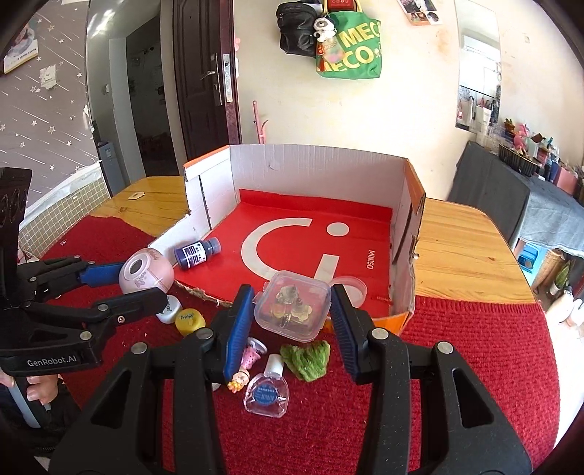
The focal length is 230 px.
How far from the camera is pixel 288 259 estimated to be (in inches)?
10.91

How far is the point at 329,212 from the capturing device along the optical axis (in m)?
0.348

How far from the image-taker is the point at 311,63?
0.987m

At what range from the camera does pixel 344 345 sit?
0.081 m

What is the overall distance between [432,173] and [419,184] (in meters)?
1.236

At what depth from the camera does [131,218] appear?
40.0 centimetres

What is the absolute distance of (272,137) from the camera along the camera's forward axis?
1336 millimetres

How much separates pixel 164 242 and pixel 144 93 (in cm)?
453.4

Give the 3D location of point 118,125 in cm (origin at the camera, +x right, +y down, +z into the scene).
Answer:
(-187.4, -116.8, 171.2)

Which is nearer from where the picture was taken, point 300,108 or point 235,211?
point 235,211

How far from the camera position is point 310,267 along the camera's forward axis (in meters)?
0.263

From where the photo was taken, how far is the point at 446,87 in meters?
0.803

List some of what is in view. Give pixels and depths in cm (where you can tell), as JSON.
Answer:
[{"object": "purple bottle", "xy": [197, 253], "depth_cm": 25.6}, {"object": "small clear plastic box", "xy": [292, 309]}, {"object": "small clear bottle", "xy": [266, 393]}]

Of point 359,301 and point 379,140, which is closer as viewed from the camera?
point 359,301

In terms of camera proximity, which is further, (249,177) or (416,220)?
(249,177)

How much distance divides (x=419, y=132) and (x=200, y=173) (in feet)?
4.012

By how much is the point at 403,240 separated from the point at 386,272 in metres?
0.042

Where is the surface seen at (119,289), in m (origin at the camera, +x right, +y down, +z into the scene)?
(-0.233, 0.078, 0.235)
